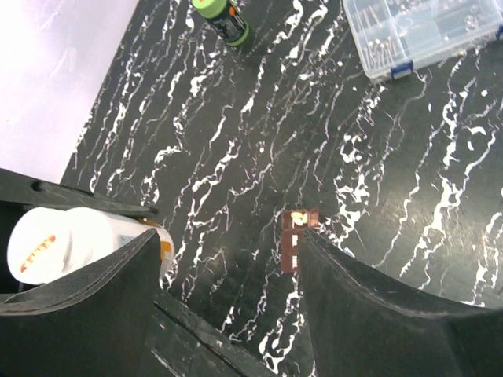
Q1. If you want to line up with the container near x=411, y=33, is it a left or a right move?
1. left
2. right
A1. 2

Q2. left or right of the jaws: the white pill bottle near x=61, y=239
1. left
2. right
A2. 1

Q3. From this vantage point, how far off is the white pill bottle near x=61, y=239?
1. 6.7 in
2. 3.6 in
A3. 1

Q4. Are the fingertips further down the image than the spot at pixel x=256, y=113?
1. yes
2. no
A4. 1

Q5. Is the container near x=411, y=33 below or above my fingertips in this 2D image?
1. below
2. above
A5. 2

